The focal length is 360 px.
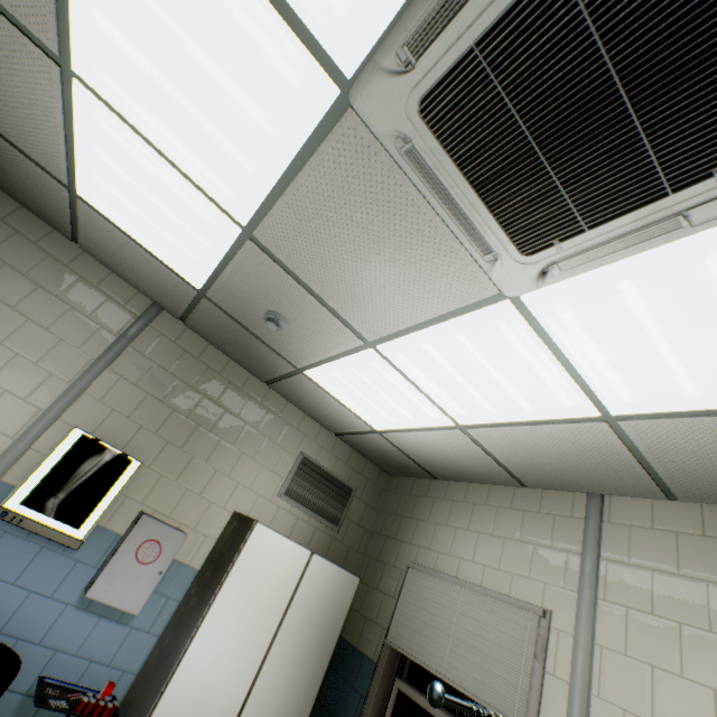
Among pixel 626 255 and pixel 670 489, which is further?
pixel 670 489

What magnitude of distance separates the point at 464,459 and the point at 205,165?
288 centimetres

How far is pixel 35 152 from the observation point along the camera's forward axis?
223 cm

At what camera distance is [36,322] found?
9.11 ft

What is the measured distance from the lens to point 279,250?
200cm

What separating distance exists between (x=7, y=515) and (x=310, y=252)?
2.70 meters

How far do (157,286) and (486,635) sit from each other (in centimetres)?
370

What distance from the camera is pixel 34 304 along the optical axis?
2.79 metres

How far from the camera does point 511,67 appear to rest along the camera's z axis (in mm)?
934

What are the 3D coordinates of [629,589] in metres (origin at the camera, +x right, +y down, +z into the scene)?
(1.68, 1.44, 2.23)

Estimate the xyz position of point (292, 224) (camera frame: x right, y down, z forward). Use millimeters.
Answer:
(-329, -671, 1798)

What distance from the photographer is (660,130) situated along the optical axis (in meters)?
0.91

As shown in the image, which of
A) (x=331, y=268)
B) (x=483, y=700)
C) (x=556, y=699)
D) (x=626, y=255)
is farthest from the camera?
(x=483, y=700)

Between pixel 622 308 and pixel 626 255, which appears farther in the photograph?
pixel 622 308

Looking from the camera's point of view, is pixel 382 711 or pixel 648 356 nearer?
pixel 648 356

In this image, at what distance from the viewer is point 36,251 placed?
113 inches

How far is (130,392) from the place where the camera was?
3.05m

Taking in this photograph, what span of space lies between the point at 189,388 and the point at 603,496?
139 inches

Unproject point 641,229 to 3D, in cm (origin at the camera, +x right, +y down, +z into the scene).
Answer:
(87, -40, 110)

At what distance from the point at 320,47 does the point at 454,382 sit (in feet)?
5.87

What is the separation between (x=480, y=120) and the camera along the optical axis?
3.46ft

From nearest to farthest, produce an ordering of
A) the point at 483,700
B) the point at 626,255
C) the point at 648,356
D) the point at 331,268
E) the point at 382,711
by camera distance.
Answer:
the point at 626,255 < the point at 648,356 < the point at 331,268 < the point at 483,700 < the point at 382,711

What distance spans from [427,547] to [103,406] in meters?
3.15
